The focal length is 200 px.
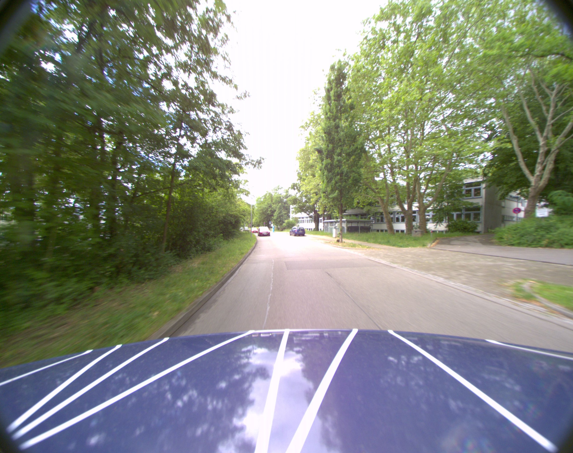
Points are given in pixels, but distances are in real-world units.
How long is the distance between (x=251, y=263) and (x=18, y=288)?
21.4ft

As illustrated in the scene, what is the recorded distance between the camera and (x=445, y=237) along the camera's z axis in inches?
843

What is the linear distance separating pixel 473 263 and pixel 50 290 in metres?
12.3

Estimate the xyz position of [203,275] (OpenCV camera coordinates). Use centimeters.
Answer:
(-263, 145, 631)

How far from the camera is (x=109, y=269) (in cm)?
493

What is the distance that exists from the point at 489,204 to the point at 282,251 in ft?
122

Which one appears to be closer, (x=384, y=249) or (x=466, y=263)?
(x=466, y=263)

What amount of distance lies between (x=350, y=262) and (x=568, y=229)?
47.4 feet

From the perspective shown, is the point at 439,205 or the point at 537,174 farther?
the point at 439,205

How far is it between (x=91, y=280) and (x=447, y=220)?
4442 cm

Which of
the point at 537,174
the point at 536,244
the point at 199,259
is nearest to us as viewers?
the point at 199,259

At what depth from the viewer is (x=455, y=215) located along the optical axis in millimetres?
33932

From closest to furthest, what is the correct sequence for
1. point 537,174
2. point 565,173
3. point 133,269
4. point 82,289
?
point 82,289, point 133,269, point 537,174, point 565,173

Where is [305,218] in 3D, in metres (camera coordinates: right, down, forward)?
(6.41, -3.52, 70.67)

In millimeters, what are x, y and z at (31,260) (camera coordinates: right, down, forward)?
(-4682, 574, 3672)

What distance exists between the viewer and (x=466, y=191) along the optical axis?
3282 centimetres

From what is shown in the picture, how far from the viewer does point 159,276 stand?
5888 mm

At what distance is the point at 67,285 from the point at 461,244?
20.3 metres

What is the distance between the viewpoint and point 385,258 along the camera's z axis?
9.49 metres

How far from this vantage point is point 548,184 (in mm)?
20210

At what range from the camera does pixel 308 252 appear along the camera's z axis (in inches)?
478

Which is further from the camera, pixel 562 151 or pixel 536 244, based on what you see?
pixel 562 151

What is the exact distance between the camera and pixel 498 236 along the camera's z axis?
1470 centimetres
